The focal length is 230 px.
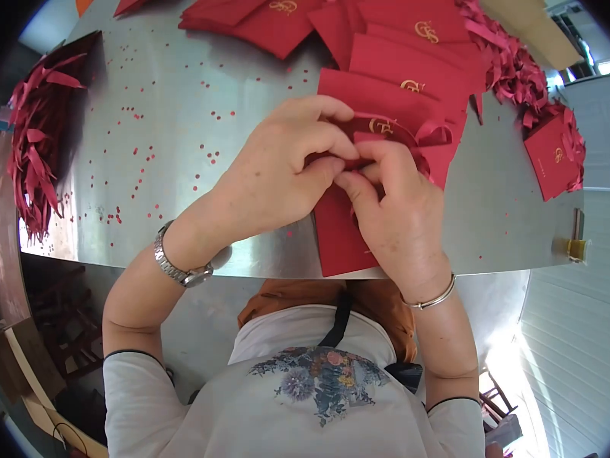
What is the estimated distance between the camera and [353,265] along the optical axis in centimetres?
25.1

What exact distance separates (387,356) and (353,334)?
7.9 centimetres

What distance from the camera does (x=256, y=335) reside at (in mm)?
357

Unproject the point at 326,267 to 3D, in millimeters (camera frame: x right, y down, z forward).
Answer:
(23, 41, 251)

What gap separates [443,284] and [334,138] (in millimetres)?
154

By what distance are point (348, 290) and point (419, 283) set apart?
0.31 metres

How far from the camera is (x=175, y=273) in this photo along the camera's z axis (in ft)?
0.56

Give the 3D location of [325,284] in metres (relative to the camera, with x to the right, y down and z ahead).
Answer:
(0.038, 0.103, 0.423)

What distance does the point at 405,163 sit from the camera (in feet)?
0.48

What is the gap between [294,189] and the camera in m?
0.15

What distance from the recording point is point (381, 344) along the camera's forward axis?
0.35 meters

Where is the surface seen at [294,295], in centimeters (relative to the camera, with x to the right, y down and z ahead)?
(-1.8, 11.4, 39.1)

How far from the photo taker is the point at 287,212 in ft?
0.50

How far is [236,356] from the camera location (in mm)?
356

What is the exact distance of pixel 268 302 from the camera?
1.279 ft
